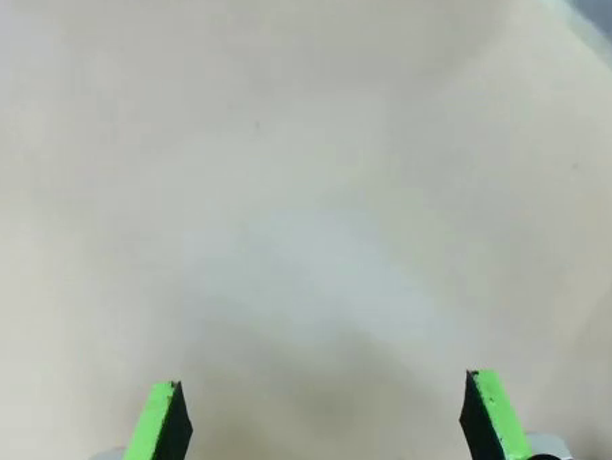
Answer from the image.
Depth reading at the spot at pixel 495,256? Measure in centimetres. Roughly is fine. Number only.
27
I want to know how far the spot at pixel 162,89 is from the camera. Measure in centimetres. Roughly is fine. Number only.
26
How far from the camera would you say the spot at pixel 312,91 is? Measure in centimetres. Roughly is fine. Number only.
27
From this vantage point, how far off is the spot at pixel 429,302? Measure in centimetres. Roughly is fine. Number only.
26
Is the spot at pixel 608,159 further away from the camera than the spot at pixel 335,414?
yes
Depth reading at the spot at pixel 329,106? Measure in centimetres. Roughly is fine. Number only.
27
